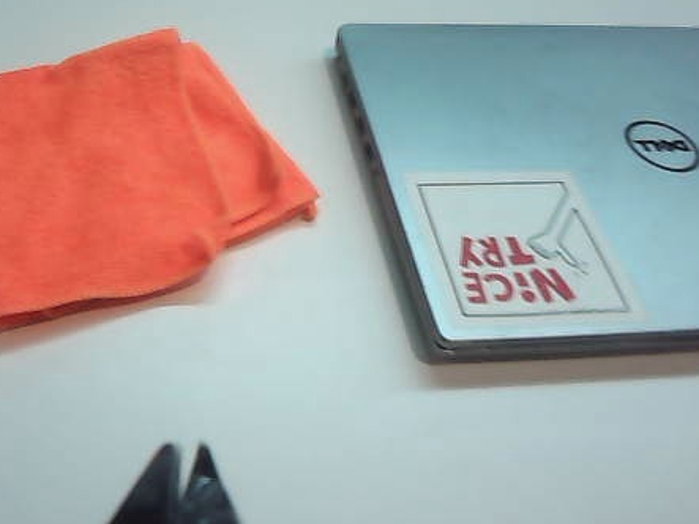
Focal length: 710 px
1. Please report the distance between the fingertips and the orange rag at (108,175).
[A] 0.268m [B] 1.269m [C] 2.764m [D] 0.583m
A
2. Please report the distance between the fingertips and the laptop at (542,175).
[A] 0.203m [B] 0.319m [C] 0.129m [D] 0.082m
B
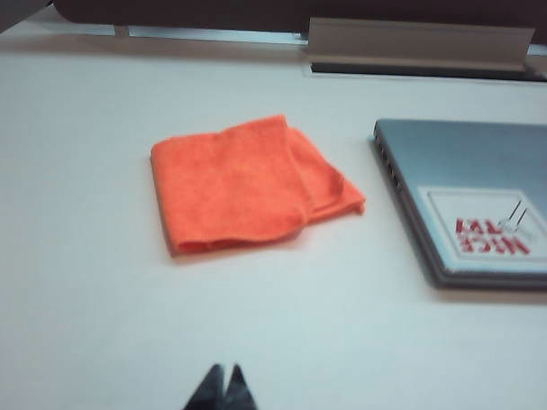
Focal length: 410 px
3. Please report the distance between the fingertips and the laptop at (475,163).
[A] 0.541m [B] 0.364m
B
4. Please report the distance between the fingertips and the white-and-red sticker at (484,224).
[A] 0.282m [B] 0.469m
A
